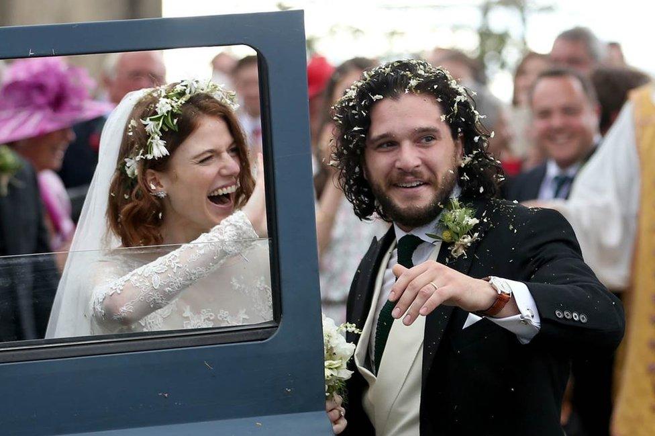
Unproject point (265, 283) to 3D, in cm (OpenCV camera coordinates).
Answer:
(-13, 14, 220)

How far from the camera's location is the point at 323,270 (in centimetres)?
483

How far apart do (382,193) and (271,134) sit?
2.30ft

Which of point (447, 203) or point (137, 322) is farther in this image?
point (447, 203)

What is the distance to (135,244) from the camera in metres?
2.28

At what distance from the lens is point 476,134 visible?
2.91 m

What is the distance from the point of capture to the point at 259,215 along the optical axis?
87.9 inches

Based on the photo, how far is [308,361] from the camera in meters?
2.19

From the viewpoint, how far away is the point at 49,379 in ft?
6.94

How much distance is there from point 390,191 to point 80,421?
1.08 m

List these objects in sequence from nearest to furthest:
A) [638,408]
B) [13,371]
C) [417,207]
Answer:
1. [13,371]
2. [417,207]
3. [638,408]

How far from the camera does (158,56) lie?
2.23m

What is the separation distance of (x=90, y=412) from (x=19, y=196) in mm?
3656

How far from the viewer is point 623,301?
5016 millimetres

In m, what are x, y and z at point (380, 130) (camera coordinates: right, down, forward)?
(0.14, -0.24, 2.79)

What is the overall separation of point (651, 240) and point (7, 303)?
350 cm

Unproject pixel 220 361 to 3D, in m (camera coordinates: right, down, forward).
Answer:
(-0.22, 0.30, 2.16)

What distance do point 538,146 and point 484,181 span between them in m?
3.30

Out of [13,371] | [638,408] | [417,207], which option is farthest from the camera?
[638,408]

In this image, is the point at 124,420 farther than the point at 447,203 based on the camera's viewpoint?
No

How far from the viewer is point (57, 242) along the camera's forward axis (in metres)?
5.93

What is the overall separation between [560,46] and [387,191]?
14.1 feet
